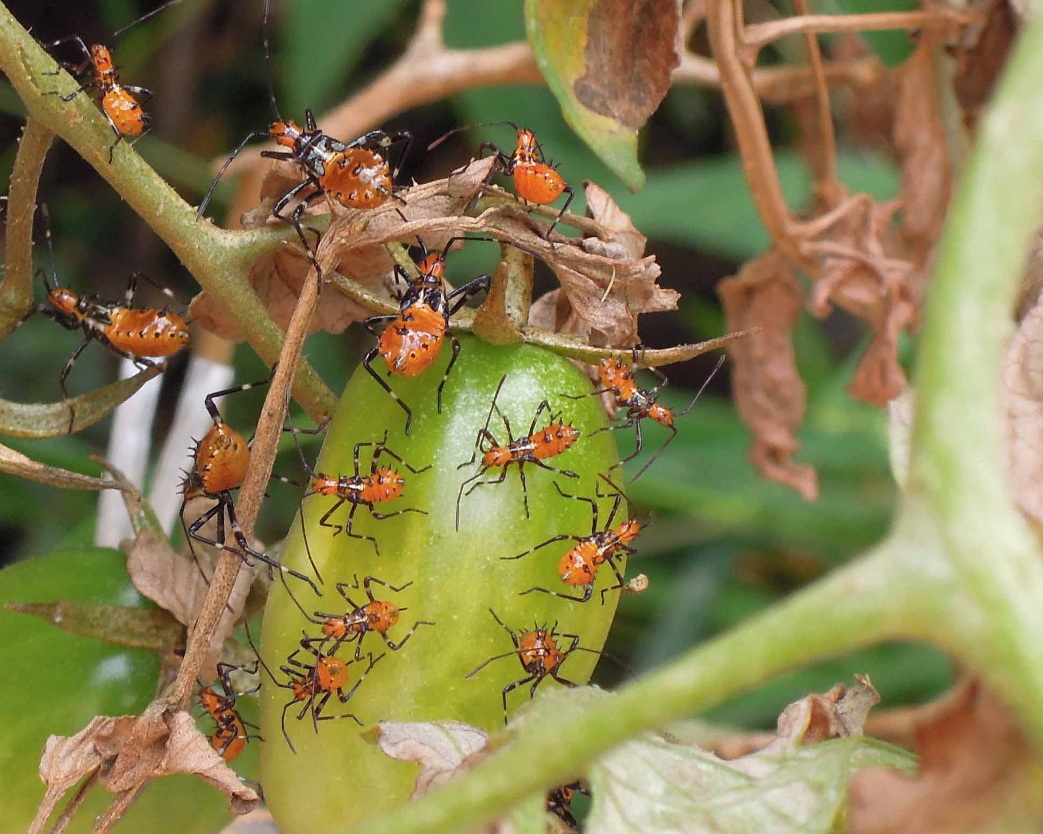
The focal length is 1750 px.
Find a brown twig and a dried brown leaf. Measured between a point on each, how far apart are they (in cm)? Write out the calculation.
Brown twig: pixel (247, 495), depth ~ 9.9 cm
Dried brown leaf: pixel (768, 366), depth ~ 15.0 cm
Difference in the image plane ~ 3.8 cm
Depth difference = 15.0 - 9.9 = 5.1 cm
Total distance = sqrt(difference in the image plane**2 + depth difference**2) = sqrt(3.8**2 + 5.1**2) = 6.4 cm
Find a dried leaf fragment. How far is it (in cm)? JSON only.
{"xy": [182, 587], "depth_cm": 10.9}
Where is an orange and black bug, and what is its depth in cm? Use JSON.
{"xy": [220, 485], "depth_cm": 11.1}
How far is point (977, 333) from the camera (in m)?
0.071
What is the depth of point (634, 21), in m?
0.116
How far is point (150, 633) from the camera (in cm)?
11.0
